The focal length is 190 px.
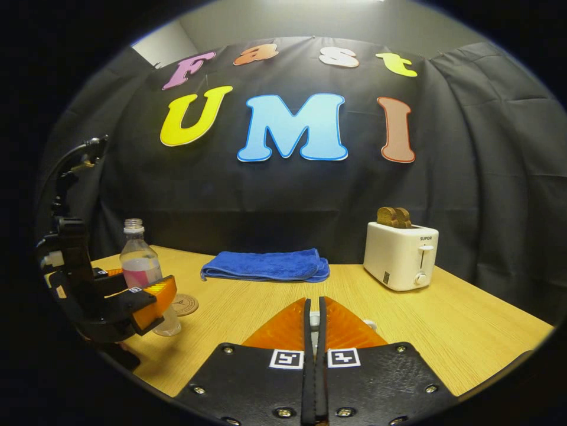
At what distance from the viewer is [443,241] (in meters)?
0.494

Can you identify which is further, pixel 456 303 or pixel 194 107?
pixel 194 107

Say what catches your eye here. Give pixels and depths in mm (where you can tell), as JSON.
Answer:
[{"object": "teapot lid", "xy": [315, 320]}, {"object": "coaster", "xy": [184, 305], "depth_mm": 299}]

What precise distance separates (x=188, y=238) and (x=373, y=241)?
64.0 cm

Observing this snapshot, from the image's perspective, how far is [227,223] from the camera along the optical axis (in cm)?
62.2

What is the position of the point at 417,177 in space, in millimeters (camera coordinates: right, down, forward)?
(474, -150, 539)

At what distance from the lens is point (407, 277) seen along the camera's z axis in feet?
1.059

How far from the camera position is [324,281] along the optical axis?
1.489 ft

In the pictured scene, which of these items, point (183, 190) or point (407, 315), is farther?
point (183, 190)

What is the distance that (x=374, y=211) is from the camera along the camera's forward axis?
1.838 ft

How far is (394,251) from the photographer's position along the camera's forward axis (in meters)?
0.354

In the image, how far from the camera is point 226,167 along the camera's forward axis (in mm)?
599

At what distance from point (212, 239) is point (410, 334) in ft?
2.122

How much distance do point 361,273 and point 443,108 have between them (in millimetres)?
850

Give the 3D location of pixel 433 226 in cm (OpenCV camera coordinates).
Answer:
(54.1, 5.2, 52.4)

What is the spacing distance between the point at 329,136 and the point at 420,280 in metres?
0.543

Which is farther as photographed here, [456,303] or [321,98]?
[321,98]

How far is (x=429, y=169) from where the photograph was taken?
1.745 ft
